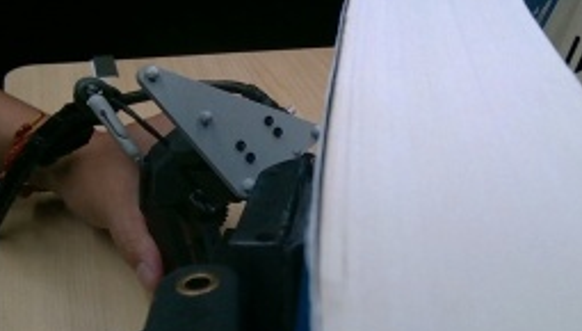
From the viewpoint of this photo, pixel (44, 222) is 36.0 cm away.
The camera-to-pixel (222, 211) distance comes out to 27.8 cm.
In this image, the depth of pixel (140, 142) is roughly 28.8 cm.
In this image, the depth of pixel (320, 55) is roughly 60.8 cm.
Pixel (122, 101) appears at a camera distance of 27.2 cm.
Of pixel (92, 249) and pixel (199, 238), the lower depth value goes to pixel (199, 238).
